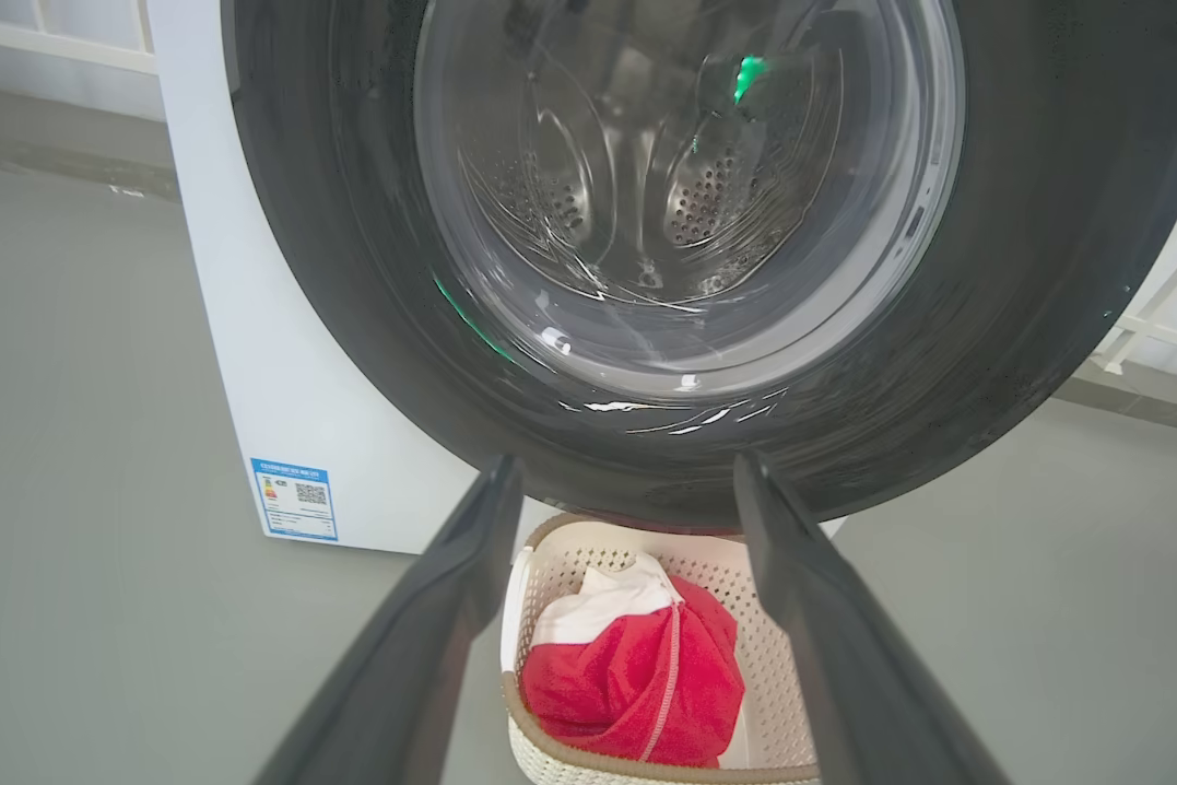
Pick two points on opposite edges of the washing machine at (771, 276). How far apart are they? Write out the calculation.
Real size ≈ 56.4 cm
Edges: (199, 276), (1143, 276)
Apparent size = 1143 − 199 = 944 px
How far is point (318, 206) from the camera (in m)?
0.312
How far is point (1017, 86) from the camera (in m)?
0.277
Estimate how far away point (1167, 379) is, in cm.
139.4
